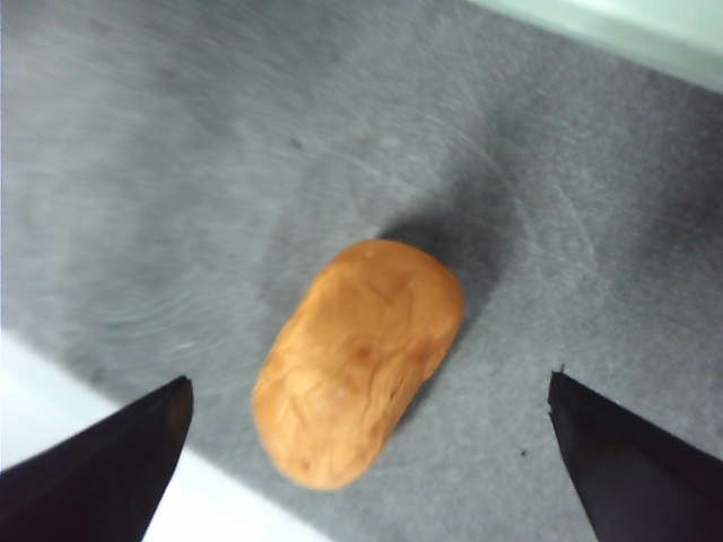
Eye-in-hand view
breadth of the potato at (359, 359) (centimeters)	4.7
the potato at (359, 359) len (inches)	3.4
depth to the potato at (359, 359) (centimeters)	15.2
